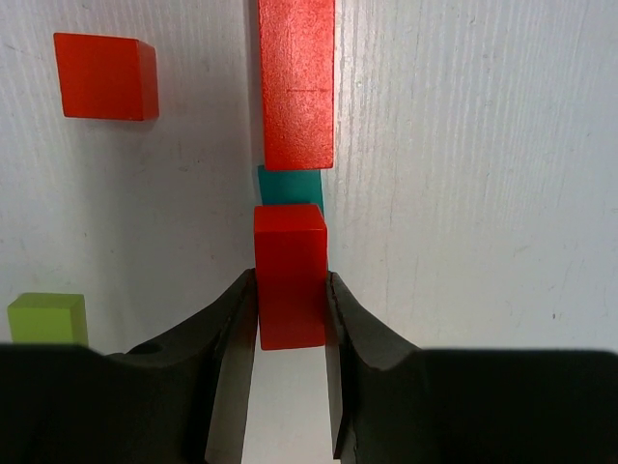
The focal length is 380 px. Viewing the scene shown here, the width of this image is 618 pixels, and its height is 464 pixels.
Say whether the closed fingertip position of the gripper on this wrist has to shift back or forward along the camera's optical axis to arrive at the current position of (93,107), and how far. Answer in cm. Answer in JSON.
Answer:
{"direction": "back", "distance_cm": 2.8}

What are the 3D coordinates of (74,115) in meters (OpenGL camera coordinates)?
(-0.076, 0.040, -0.122)

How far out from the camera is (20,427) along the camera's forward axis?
0.098 feet

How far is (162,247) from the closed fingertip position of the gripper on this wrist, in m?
0.063

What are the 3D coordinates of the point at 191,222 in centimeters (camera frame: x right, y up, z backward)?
(-5.1, 0.7, -16.5)

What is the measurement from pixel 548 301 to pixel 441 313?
0.063 metres

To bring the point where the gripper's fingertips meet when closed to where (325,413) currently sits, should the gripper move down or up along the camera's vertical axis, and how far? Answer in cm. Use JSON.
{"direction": "down", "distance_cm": 8.4}

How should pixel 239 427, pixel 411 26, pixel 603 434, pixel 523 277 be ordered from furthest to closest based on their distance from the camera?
1. pixel 523 277
2. pixel 411 26
3. pixel 239 427
4. pixel 603 434

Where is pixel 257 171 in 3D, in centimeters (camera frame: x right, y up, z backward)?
(-2.2, 2.8, -16.1)

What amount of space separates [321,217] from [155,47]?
0.288ft

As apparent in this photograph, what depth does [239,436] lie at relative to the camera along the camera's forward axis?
0.328 feet

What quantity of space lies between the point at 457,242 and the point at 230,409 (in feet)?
0.465

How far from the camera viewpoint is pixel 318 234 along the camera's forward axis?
13.1cm

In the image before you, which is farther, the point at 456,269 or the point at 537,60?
the point at 456,269

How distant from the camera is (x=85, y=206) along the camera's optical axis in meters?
0.156

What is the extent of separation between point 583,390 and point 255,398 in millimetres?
196

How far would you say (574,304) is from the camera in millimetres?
212

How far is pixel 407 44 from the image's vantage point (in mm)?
151

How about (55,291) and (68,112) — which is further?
(55,291)

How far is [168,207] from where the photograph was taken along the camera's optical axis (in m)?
0.161

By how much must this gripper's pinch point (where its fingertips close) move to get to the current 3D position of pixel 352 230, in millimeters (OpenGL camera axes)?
(27, 20, -28)

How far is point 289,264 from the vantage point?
0.133m

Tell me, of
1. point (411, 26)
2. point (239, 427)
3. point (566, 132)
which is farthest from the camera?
point (566, 132)

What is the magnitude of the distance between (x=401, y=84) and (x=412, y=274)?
0.294 feet

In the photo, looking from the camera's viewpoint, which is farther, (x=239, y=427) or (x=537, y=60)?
(x=537, y=60)

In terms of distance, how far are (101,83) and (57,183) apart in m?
0.055

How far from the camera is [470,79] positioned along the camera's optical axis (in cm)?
15.9
